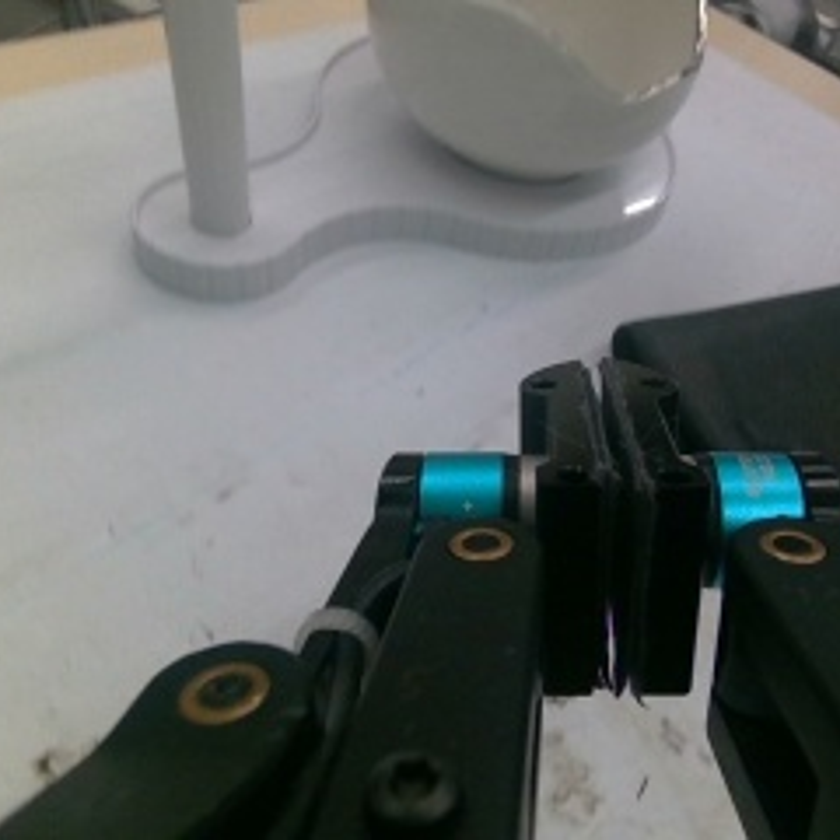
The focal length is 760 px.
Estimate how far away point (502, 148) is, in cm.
28.9
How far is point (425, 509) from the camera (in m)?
0.091
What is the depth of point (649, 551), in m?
0.084
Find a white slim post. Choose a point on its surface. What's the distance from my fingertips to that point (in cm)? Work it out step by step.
Where the fingertips would meet: at (590, 470), depth ≈ 11.4 cm
White slim post: at (222, 169), depth ≈ 24.4 cm
Forward = object depth − fingertip depth = 24.4 − 11.4 = 13.0 cm
Right of the fingertips ≈ -10.8 cm
Down from the fingertips ≈ -8.8 cm
Total distance = √(forward² + right² + down²) = √(13.0² + (-10.8)² + (-8.8)²) = 19.1 cm
